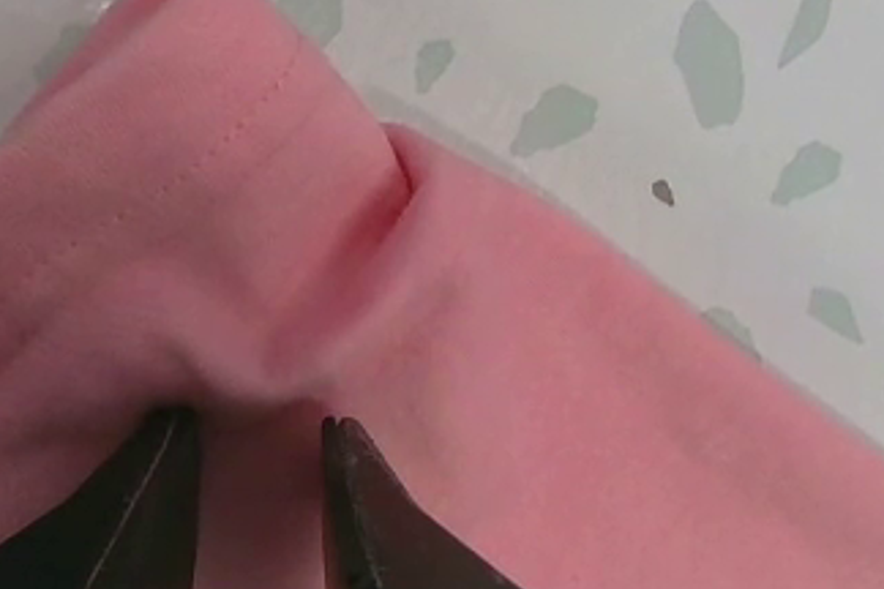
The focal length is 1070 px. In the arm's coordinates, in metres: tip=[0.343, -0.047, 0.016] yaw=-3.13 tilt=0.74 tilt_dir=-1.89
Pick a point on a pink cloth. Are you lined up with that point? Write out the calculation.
Pink cloth: pixel (197, 227)
Going straight down, the gripper lands at: (248, 428)
Offset right in the image ≈ -0.008 m
Offset up in the image ≈ 0.029 m
Image right, in the arm's axes = (cos(yaw), sin(yaw)) = (cos(-3.13), sin(-3.13)) = (-1.000, -0.012)
Image up, in the arm's axes = (-sin(yaw), cos(yaw)) = (0.012, -1.000)
Move = offset right × image right + offset up × image up = -0.008 × (-1.000, -0.012) + 0.029 × (0.012, -1.000) = (0.008, -0.029) m
Target = tip + move = (0.343, -0.047) + (0.008, -0.029) = (0.351, -0.076) m
Length of the move = √(0.008² + (-0.029)²) = 0.030 m
Lined up (within 0.02 m)? 0.030 ≥ 0.02, so no
